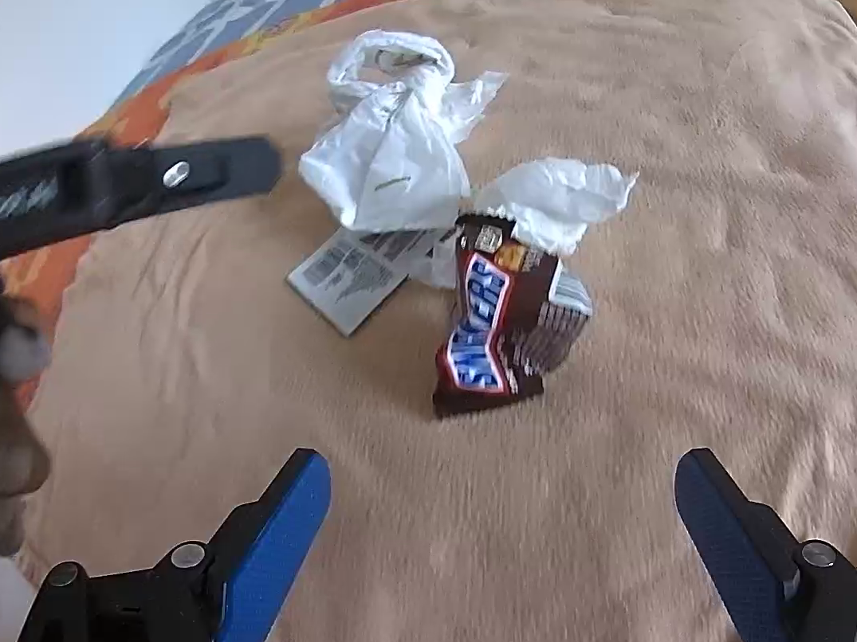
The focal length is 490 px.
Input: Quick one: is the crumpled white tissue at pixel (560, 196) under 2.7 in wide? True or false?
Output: true
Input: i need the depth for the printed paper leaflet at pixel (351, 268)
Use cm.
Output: The camera is separated from the printed paper leaflet at pixel (351, 268) by 23.1 cm.
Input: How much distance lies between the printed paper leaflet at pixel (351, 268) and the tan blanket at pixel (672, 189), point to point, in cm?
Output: A string stretched from the printed paper leaflet at pixel (351, 268) to the tan blanket at pixel (672, 189) would measure 15.8 cm.
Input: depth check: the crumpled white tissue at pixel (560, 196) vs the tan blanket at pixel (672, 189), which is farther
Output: When the crumpled white tissue at pixel (560, 196) and the tan blanket at pixel (672, 189) are compared by camera distance, the farther is the tan blanket.
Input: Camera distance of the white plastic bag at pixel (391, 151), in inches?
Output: Relative to the camera, the white plastic bag at pixel (391, 151) sits at a depth of 8.8 in.
